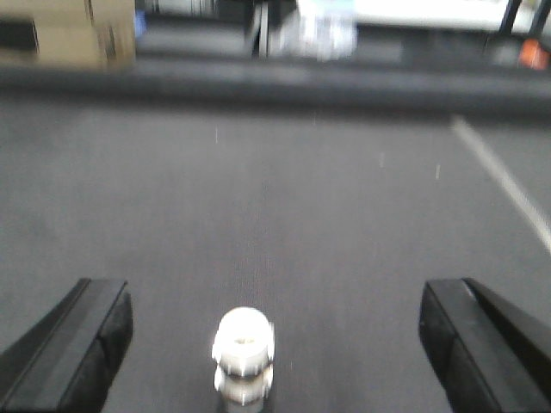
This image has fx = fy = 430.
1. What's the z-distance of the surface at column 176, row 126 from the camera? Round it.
33 inches
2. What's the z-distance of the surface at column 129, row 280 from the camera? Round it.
20 inches
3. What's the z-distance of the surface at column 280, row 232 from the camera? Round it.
24 inches
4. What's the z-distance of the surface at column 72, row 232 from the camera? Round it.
23 inches
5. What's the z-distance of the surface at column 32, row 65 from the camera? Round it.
34 inches
